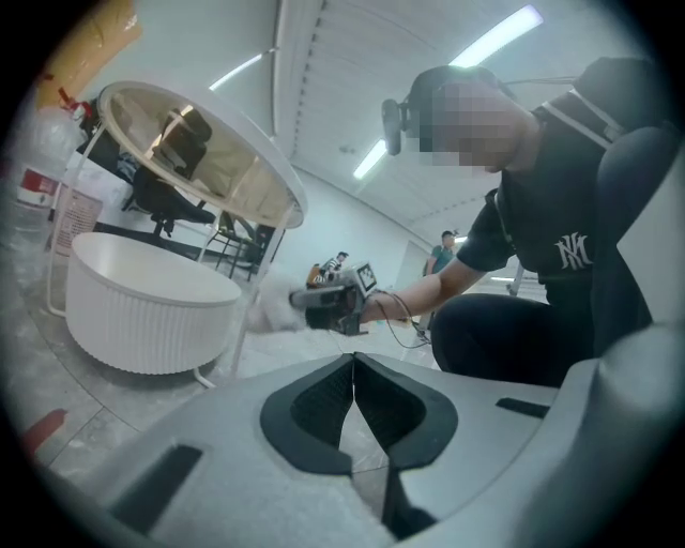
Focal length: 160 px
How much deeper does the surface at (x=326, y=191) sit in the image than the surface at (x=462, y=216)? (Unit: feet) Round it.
2 ft
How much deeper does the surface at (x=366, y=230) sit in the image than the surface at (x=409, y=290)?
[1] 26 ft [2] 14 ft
[2]
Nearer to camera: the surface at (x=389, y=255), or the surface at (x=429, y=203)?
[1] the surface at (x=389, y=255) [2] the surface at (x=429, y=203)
[2]
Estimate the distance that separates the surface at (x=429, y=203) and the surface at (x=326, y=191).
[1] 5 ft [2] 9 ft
[2]
